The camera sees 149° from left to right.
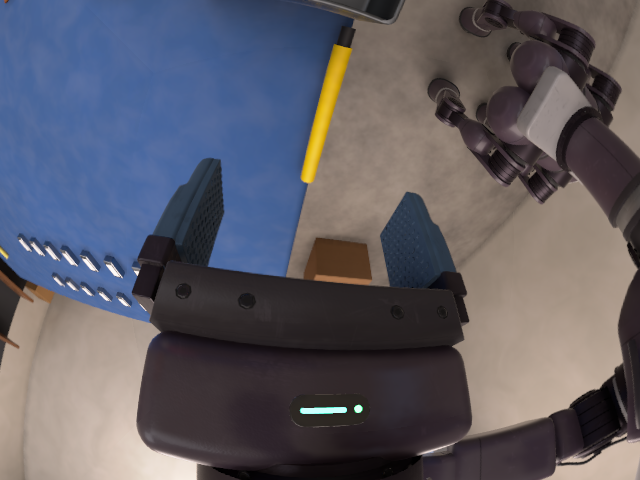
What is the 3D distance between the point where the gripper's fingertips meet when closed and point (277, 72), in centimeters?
14.5

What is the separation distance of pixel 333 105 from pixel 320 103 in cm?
1.2

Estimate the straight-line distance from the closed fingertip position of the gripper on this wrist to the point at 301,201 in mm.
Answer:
192

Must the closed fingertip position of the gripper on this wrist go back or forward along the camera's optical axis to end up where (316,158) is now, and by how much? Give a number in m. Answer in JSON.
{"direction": "forward", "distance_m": 0.116}

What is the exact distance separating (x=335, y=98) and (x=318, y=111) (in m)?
0.02

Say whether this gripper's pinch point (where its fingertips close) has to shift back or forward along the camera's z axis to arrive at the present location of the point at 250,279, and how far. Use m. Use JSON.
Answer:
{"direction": "back", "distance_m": 0.064}

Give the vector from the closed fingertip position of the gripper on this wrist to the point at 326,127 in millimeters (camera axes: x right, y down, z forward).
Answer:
(11, -86, 88)

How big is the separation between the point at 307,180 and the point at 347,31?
6.34 inches

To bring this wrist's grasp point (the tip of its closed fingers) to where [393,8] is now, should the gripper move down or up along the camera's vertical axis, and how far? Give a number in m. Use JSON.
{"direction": "up", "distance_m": 0.102}

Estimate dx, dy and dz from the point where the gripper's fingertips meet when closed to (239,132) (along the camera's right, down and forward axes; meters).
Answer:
(-0.079, -0.092, 0.102)

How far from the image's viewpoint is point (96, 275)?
1.604 feet

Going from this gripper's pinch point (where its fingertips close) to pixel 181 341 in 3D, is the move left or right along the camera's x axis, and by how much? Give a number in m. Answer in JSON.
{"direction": "left", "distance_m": 0.029}

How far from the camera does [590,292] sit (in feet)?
2.32

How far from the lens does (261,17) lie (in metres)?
0.14

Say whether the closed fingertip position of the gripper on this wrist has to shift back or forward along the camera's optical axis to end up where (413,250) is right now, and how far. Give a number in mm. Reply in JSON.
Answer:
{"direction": "back", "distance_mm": 20}

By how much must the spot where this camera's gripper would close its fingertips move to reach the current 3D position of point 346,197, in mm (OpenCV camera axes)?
(146, -206, 1171)

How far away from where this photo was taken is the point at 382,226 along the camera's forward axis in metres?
1.49

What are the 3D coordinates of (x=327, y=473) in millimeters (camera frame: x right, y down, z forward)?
(2, 50, 36)

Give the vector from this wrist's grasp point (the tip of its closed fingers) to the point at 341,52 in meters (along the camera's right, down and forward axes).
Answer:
(0.022, -0.131, 0.030)

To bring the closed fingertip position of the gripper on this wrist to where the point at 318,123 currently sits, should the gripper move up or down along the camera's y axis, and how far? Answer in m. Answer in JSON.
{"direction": "up", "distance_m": 0.088}
